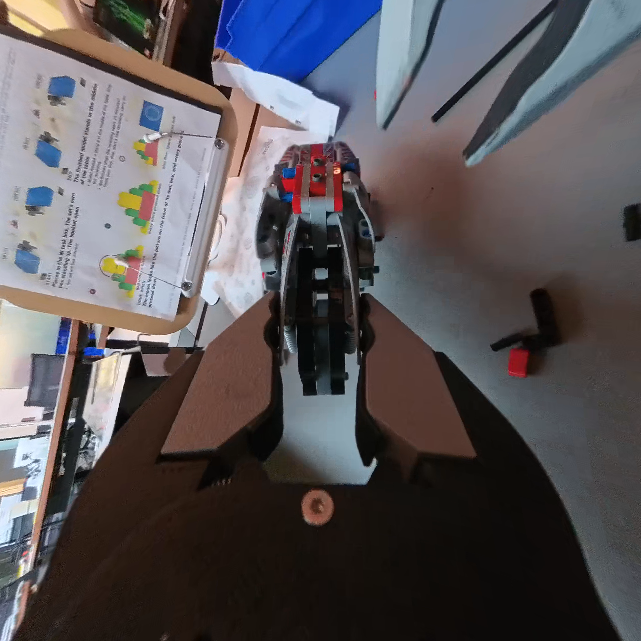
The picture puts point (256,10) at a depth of twenty-eight centimetres.
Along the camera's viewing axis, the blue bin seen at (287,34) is thirty centimetres out.
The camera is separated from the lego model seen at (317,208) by thirteen centimetres.
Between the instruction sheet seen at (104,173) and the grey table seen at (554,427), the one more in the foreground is the grey table.
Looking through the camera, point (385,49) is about eight centimetres away.
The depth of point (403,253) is twenty-one centimetres.
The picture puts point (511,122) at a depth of eight centimetres.
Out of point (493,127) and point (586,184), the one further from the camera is point (586,184).
